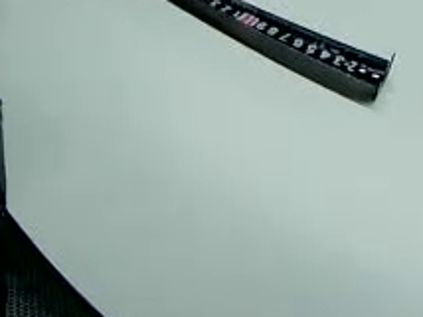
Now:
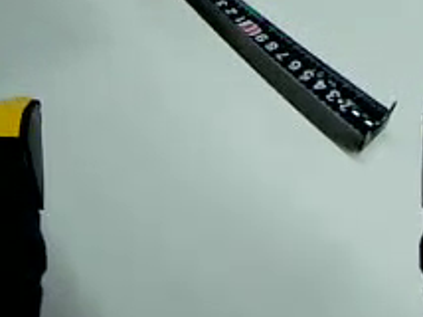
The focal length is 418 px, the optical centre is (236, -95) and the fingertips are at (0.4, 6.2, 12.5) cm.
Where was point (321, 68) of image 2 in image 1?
[321, 40]
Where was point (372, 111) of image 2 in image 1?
[376, 66]
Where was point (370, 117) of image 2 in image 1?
[376, 71]
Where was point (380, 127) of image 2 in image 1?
[384, 77]
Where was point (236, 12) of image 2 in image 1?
[231, 9]
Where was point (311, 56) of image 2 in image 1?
[309, 32]
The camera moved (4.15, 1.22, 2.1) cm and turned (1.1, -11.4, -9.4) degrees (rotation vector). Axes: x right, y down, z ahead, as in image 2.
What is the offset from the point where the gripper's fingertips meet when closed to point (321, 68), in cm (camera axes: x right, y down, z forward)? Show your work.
Match in image 1: (321, 40)
Lens distortion: noticeable, but triangulation still works here
With the camera's turn undone = (321, 40) rotated by (-1.1, 11.4, 9.4) degrees = (387, 77)
Disparity in x = 387 - 321 = 66 px
Pixels from centre = 387 - 236 = 151 px
Depth = (focal length * move right - pixels from centre * move ahead) / disparity = (418 * 4.15 - 151 * 2.1) / 66 = (1734.7 - 317.1) / 66 = 1417.6 / 66 = 21.5 cm
Right of the camera: about 4.6 cm
Down from the camera: about 8.9 cm
From the fingertips = (right, down, depth) - fingertips = (4.6, 8.9, 21.5) - (0.4, 6.2, 12.5) = (4.2, 2.7, 9.0) cm
Between the fingers? no
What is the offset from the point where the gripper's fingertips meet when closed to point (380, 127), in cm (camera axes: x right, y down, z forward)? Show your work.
Match in image 1: (384, 77)
Lens distortion: noticeable, but triangulation still works here
With the camera's turn undone = (384, 77) rotated by (-1.1, 11.4, 9.4) degrees = (452, 134)
Disparity in x = 452 - 380 = 72 px
Pixels from centre = 452 - 236 = 216 px
Depth = (focal length * move right - pixels from centre * move ahead) / disparity = (418 * 4.15 - 216 * 2.1) / 72 = (1734.7 - 453.6) / 72 = 1281.1 / 72 = 17.8 cm
Right of the camera: about 7.1 cm
Down from the camera: about 11.0 cm
From the fingertips = (right, down, depth) - fingertips = (7.1, 11.0, 17.8) - (0.4, 6.2, 12.5) = (6.7, 4.8, 5.3) cm
Between the fingers? no
